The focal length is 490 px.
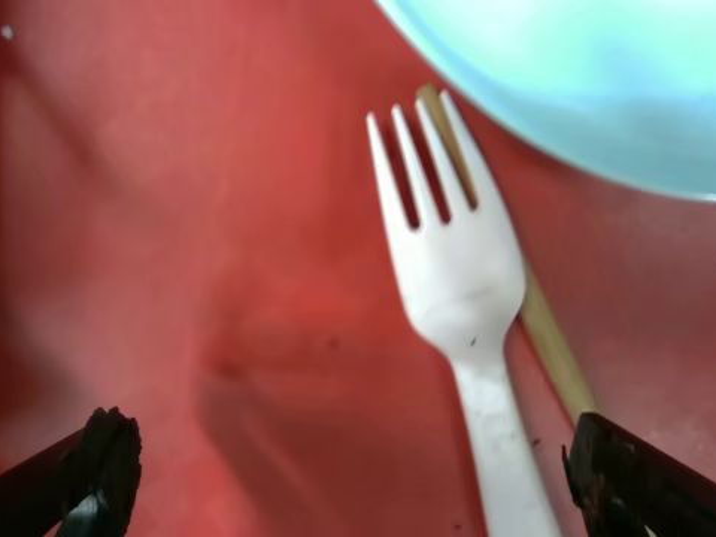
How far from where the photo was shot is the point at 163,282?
10.9cm

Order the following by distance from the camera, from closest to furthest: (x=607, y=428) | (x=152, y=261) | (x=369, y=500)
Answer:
(x=607, y=428) < (x=152, y=261) < (x=369, y=500)

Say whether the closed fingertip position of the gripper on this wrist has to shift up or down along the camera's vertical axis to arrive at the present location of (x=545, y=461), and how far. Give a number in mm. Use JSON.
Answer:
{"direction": "down", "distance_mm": 19}

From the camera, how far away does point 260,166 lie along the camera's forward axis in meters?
0.104

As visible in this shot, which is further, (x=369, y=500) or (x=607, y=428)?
(x=369, y=500)

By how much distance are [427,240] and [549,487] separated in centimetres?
8.2

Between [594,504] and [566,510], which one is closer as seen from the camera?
[594,504]

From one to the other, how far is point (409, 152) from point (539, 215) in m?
0.034

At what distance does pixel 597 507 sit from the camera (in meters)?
0.086

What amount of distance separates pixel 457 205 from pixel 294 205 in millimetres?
36

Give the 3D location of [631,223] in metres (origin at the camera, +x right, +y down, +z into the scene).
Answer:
(0.065, -0.011, 0.114)

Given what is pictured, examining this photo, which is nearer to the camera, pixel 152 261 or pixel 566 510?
pixel 152 261

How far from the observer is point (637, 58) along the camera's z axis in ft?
0.335

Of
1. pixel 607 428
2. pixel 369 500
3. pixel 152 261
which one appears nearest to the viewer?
pixel 607 428

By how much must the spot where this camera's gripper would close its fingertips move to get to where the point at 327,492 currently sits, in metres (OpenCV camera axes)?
(-0.007, 0.026, 0.034)

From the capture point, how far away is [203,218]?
10.6 centimetres

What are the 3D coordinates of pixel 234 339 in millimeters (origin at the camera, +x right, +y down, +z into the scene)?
(-29, 17, 115)

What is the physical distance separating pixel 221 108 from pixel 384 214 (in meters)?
0.041

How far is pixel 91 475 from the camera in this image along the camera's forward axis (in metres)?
0.080

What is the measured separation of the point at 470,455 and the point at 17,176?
0.126 metres

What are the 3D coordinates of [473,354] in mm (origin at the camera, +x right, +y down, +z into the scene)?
(27, 20, 114)

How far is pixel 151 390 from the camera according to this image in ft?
0.382

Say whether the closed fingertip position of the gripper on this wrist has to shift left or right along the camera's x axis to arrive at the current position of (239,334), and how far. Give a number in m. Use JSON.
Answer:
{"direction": "left", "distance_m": 0.027}

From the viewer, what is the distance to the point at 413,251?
106 mm

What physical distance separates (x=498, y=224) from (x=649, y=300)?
0.047 meters

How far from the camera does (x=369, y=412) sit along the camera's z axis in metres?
0.123

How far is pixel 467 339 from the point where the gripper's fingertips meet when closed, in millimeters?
36
